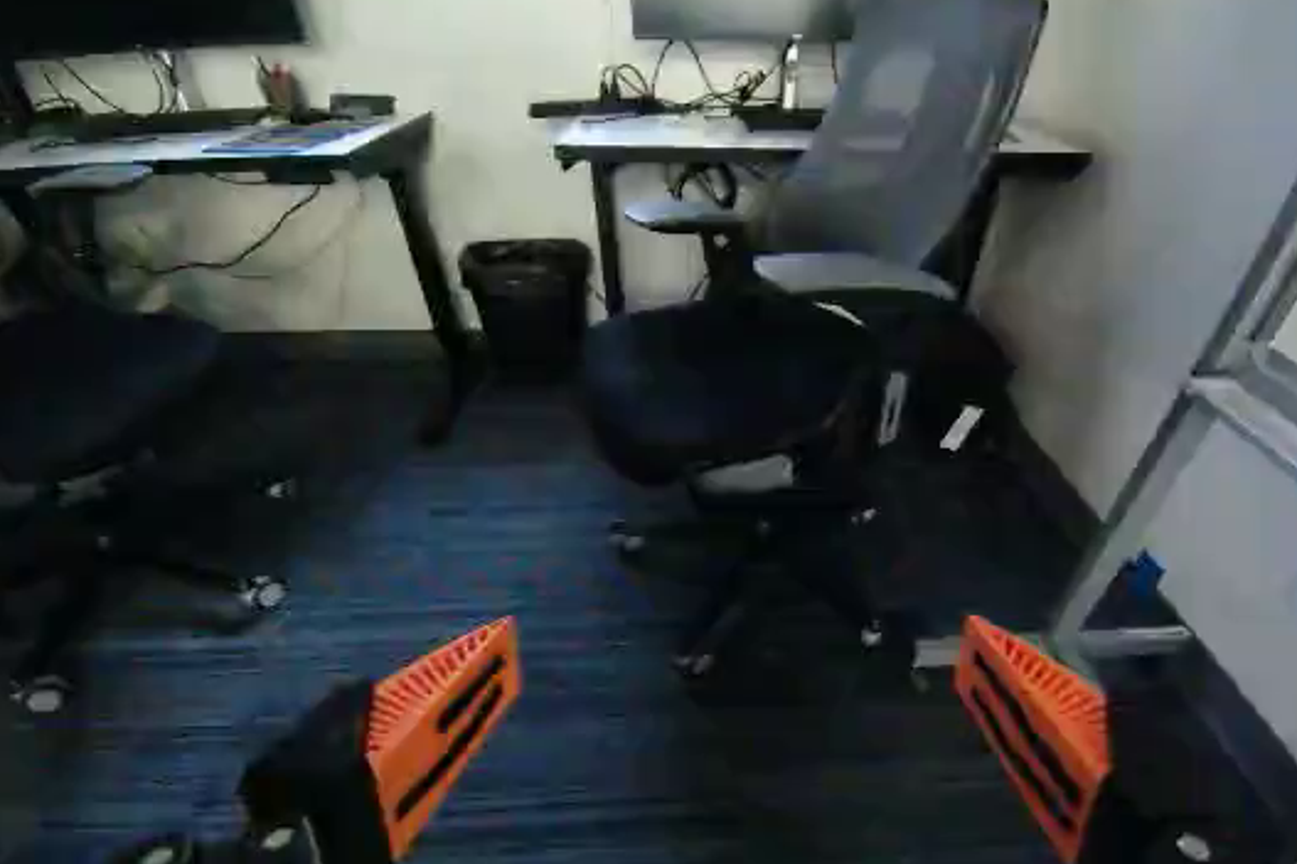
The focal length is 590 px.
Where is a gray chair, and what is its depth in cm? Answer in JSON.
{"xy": [897, 121], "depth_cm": 86.5}
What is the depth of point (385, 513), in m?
1.509
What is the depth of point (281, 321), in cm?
204.9
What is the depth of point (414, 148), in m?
1.642
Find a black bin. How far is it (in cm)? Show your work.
Location: (525, 306)
Edge pixels: (525, 240), (525, 382)
Size in pixels = 382 − 240 = 142 px
Actual size ≈ 45.3 cm
Distance = focal length × actual size ÷ size in pixels = 590 × 45.3 ÷ 142 = 188.2 cm
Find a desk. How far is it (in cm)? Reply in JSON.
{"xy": [636, 136], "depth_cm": 136.4}
